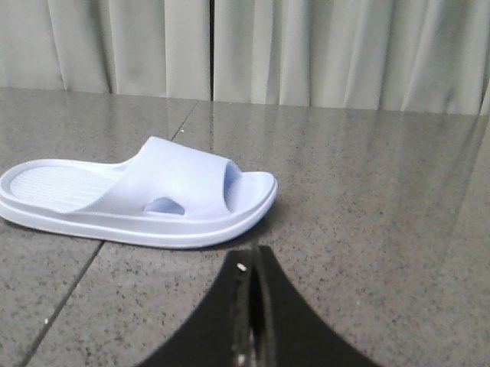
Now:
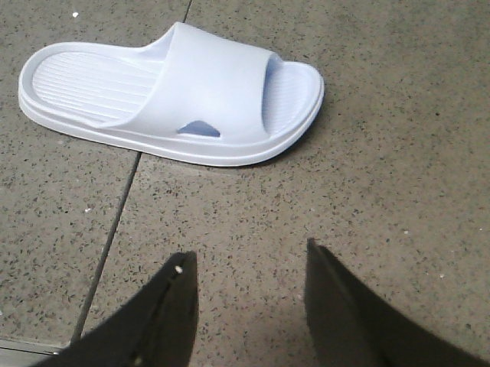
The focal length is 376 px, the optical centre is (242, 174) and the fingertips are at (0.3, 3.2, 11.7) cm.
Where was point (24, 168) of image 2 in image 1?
out of view
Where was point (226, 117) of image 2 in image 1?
[190, 194]
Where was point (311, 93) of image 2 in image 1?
[267, 187]
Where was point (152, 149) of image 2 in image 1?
[116, 233]
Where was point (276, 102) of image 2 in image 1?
[236, 197]
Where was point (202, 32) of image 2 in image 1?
[172, 143]
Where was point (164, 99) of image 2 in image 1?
[133, 179]
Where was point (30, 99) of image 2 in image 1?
[4, 194]
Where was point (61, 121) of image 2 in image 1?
[29, 212]
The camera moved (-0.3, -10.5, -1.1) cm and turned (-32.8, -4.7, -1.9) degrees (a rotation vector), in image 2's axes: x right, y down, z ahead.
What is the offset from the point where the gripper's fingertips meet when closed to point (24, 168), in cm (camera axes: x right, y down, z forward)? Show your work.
Match in image 1: out of view, so can't triangulate
Depth by eye ≈ 28.6 cm
Right of the camera ≈ -16.4 cm
Down from the camera ≈ -0.4 cm
From the fingertips = (right, down, depth) - fingertips = (-16.4, -0.4, 28.6) - (0.3, 3.2, 11.7) = (-16.7, -3.6, 16.9) cm
Would closing now pinch that exact spot? no
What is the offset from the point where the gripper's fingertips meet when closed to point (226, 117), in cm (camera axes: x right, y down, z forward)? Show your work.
Match in image 1: (190, 194)
Lens distortion: small
With the camera's turn undone = (190, 194) rotated by (32.8, 4.7, 1.9) degrees = (220, -42)
Parallax in y = -42 - 117 = -159 px
Pixels from centre = -42 - 174 = -216 px
Depth = (focal length * move down - pixels from centre * move ahead) / parallax = (376 * (-10.5) - (-216) * (-1.1)) / (-159) = (-3948 - 237.6) / (-159) = -4185.6 / (-159) = 26.3 cm
Right of the camera = (x - centre x) * depth / focal length = (226 - 242) * 26.3 / 376 = -1.1 cm
Down from the camera = (y - centre y) * depth / focal length = (117 - 174) * 26.3 / 376 = -4.0 cm
From the fingertips = (right, down, depth) - fingertips = (-1.1, -4.0, 26.3) - (0.3, 3.2, 11.7) = (-1.4, -7.2, 14.6) cm
Would closing now pinch that exact spot? no
